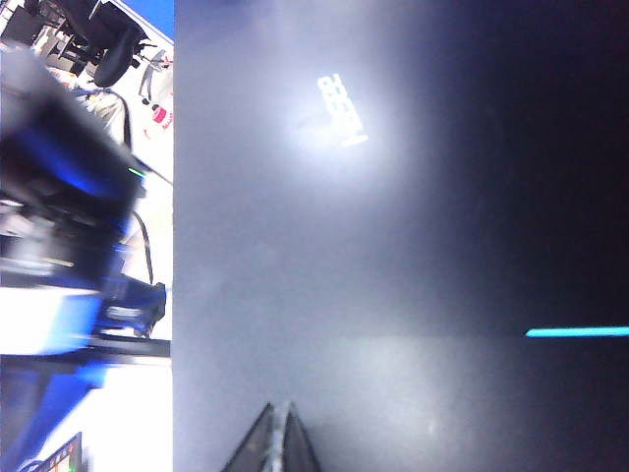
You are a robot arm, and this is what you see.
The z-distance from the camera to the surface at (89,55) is 3.3 m.
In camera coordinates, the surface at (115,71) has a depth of 3.1 m.
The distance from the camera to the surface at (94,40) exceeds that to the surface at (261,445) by 3.0 m.
